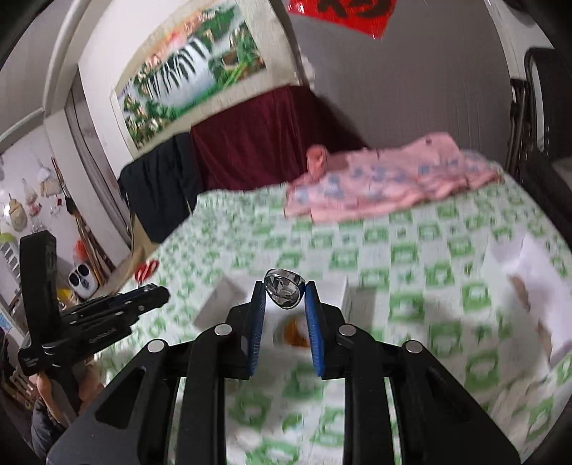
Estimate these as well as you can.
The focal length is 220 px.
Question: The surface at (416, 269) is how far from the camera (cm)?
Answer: 25.7 centimeters

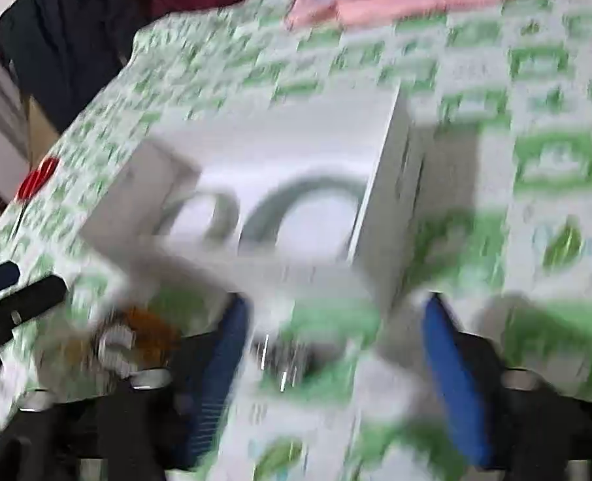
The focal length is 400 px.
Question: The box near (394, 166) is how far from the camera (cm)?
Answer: 15.8 centimeters

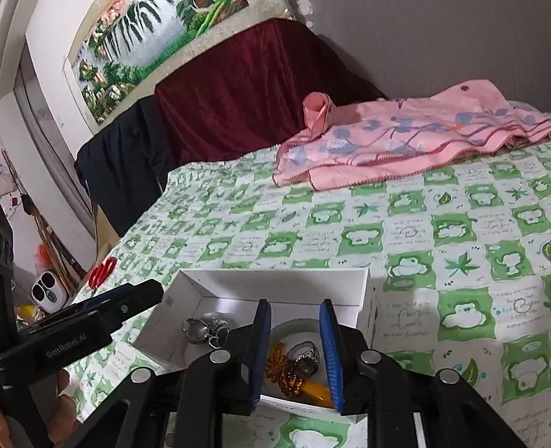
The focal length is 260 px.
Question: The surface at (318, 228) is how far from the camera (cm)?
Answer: 28.7 centimeters

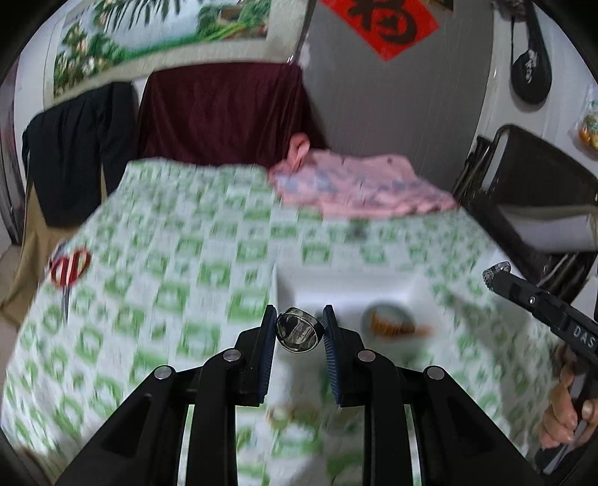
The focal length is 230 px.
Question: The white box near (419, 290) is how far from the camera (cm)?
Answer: 26.3 centimeters

